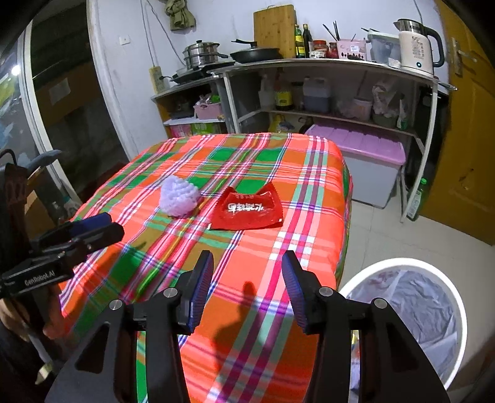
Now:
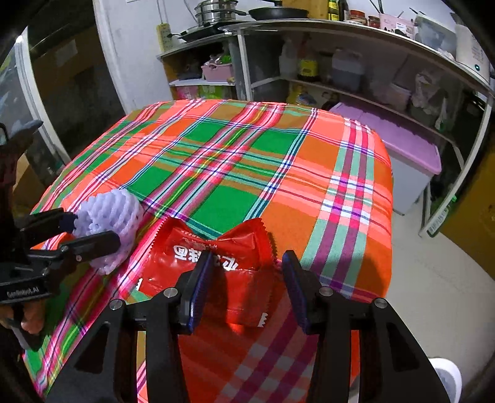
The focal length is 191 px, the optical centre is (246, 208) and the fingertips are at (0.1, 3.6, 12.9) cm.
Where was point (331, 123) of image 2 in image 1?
[301, 141]
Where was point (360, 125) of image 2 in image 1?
[320, 138]
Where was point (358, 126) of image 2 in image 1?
[318, 139]
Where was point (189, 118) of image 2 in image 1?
[207, 148]
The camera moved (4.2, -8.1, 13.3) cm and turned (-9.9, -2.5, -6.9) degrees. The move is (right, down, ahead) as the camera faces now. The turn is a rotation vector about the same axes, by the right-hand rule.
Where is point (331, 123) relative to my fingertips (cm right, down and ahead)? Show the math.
Match in image 1: (301, 141)
Lens distortion: too large to triangulate
Depth ≈ 22.0 cm
Right of the camera ≈ 11.5 cm
Down from the camera ≈ -11.4 cm
Offset = (right, down, depth) − fingertips = (11.5, -11.4, 22.0) − (0.1, 3.6, 12.9) = (11.4, -15.0, 9.1) cm
Between the fingers? no
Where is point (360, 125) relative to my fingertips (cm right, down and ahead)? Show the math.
Match in image 1: (320, 138)
Lens distortion: too large to triangulate
Depth ≈ 21.6 cm
Right of the camera ≈ 16.3 cm
Down from the camera ≈ -11.8 cm
Offset = (right, down, depth) − fingertips = (16.3, -11.8, 21.6) − (0.1, 3.6, 12.9) = (16.2, -15.4, 8.7) cm
Between the fingers? no
